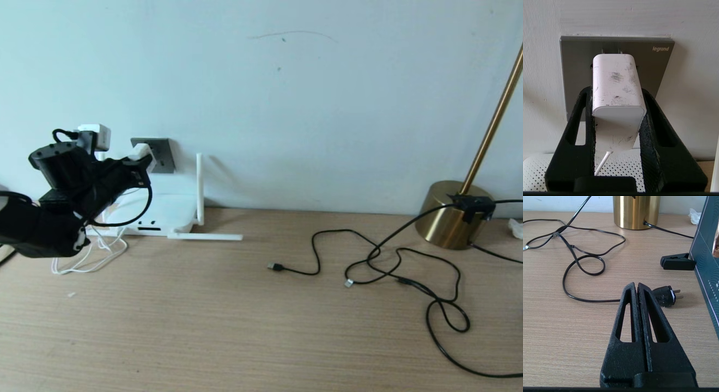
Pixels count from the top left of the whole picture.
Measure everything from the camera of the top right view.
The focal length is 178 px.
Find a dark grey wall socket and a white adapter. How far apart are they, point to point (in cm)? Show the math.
Dark grey wall socket: at (659, 65), depth: about 14.8 cm
White adapter: at (615, 81), depth: about 10.7 cm
Difference in the image plane: about 4.4 cm
Depth difference = 14.8 - 10.7 = 4.1 cm
Total distance = sqrt(difference in the image plane^2 + depth difference^2) = sqrt(4.4^2 + 4.1^2) = 6.0 cm
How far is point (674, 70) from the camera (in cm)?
16.2
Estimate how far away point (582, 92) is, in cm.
12.1
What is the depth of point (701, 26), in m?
0.137
